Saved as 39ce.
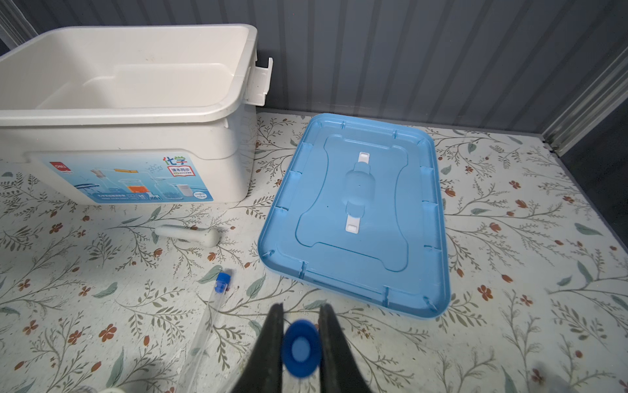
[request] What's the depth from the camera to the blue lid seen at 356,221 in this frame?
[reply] 32.8 cm.
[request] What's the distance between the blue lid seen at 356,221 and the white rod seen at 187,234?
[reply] 24.3 cm.
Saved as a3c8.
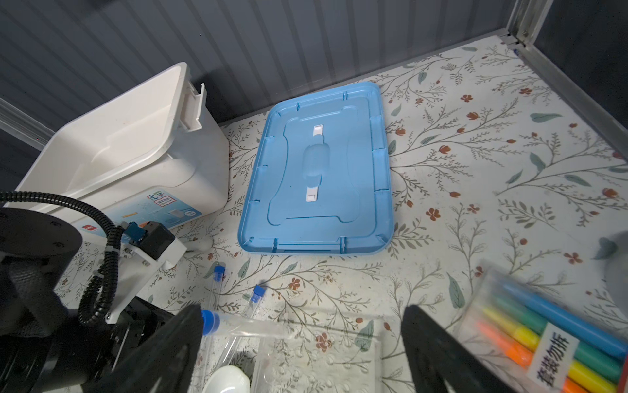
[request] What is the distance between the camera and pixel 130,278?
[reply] 21.3 cm.
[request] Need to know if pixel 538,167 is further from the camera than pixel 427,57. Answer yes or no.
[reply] No.
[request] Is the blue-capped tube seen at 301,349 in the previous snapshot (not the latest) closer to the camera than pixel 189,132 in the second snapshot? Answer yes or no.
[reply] Yes.
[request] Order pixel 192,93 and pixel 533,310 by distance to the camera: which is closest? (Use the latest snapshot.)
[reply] Pixel 533,310.
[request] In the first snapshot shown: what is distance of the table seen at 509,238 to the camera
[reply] 31.6 cm.
